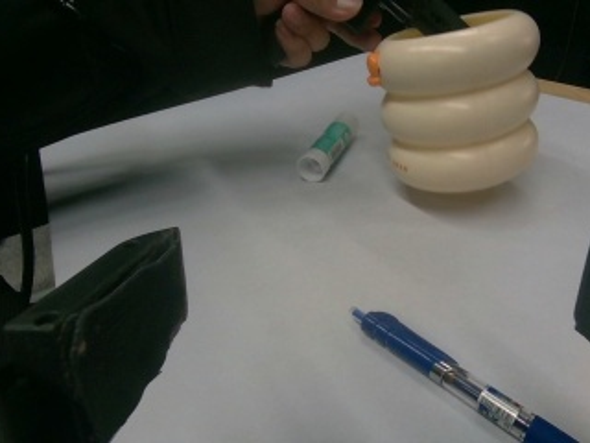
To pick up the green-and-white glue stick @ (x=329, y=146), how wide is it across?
approx. 2.6 centimeters
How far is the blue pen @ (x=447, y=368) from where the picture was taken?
approx. 17.7 centimeters
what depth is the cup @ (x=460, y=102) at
approx. 23.1 centimeters
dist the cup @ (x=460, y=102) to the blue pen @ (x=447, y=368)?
approx. 14.6 centimeters
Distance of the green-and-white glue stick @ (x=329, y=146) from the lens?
approx. 34.5 centimeters
